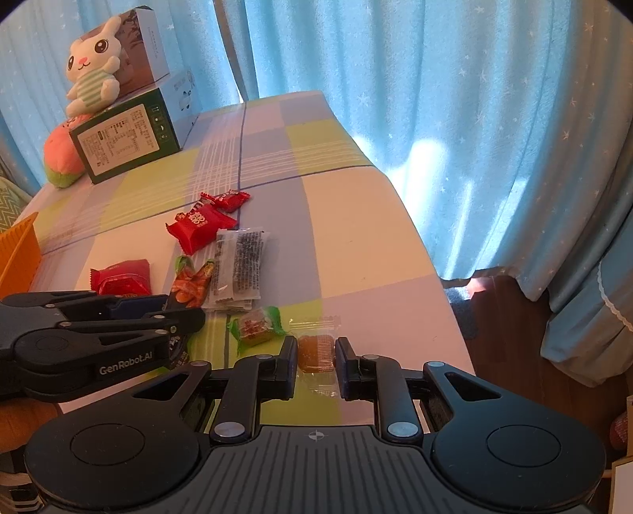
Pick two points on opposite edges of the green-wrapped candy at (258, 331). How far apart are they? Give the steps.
Actual size ≈ 2.5 cm
Edges: (250, 311), (263, 342)
Apparent size = √((263 - 250)² + (342 - 311)²) = 34 px
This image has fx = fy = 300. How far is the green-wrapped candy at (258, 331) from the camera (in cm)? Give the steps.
Depth = focal length × actual size / apparent size = 300 × 2.5 / 34 = 22.1 cm
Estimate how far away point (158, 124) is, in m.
0.406
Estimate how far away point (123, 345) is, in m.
0.119
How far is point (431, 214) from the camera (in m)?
0.885
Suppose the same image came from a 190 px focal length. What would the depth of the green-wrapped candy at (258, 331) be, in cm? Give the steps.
Depth = focal length × actual size / apparent size = 190 × 2.5 / 34 = 14.0 cm
